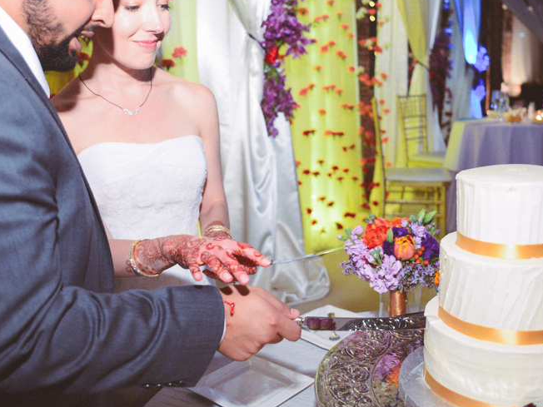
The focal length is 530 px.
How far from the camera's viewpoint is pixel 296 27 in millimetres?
4234

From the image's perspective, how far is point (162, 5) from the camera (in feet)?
6.56

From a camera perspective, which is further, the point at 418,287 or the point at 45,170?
the point at 418,287

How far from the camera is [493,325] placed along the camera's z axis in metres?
0.95

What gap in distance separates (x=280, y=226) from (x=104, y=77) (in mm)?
2690

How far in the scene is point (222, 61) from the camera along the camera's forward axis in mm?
4158

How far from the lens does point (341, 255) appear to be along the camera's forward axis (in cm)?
559

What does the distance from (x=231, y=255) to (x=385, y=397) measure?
46 cm

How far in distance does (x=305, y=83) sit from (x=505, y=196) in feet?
14.8

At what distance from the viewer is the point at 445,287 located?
102 centimetres

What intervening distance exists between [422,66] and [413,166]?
141 cm

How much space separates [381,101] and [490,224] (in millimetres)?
6536

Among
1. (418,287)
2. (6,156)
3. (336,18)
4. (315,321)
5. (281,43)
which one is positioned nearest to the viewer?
(6,156)

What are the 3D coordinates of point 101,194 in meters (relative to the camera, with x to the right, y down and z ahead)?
(-0.66, -0.04, 2.07)

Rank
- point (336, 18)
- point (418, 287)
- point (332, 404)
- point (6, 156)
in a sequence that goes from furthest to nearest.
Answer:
point (336, 18)
point (418, 287)
point (332, 404)
point (6, 156)

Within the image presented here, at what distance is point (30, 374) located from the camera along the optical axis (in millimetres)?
830

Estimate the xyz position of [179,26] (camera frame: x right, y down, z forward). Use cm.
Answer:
(-67, -130, 390)

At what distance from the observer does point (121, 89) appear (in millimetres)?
2191

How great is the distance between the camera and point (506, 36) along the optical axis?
12.8 metres

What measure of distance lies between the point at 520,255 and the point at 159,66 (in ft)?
10.9

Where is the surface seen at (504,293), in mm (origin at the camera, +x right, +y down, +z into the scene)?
(407, 157, 927)

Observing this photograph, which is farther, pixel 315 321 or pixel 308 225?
pixel 308 225
